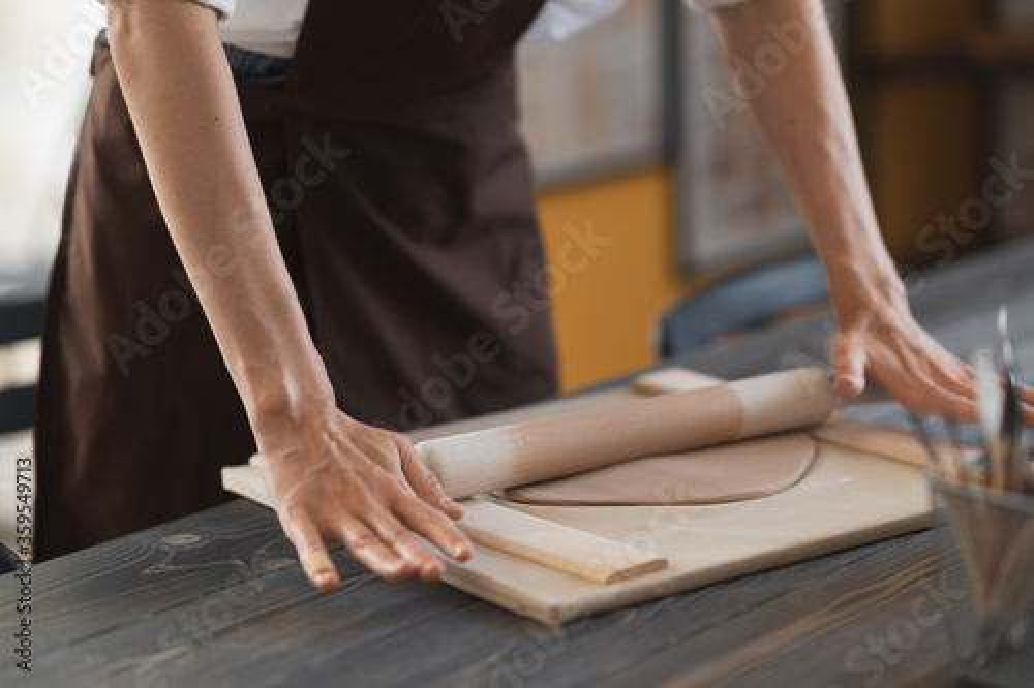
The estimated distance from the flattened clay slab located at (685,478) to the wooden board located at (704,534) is 0.12 m.
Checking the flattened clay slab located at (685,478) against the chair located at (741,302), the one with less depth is the flattened clay slab.
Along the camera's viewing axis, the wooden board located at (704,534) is 1.64 m out.
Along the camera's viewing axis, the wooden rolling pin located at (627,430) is 1.79 m out.
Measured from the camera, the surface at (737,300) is 2.54 m away.
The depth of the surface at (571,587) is 1.55 m.
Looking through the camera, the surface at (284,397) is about 1.66 m away.
